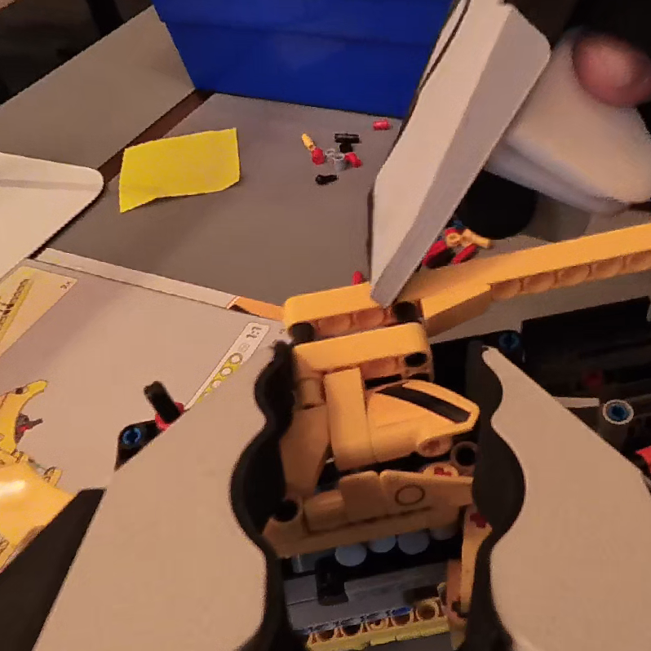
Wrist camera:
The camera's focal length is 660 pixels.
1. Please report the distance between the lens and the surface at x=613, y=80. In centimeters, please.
Roughly 15 cm
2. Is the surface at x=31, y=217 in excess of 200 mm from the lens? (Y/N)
Y
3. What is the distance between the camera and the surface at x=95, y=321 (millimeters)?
Roughly 365 mm
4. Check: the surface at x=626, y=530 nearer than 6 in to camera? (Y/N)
Y
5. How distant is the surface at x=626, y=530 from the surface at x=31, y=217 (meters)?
Roughly 0.44 m
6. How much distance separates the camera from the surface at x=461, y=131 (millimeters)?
Roughly 143 mm
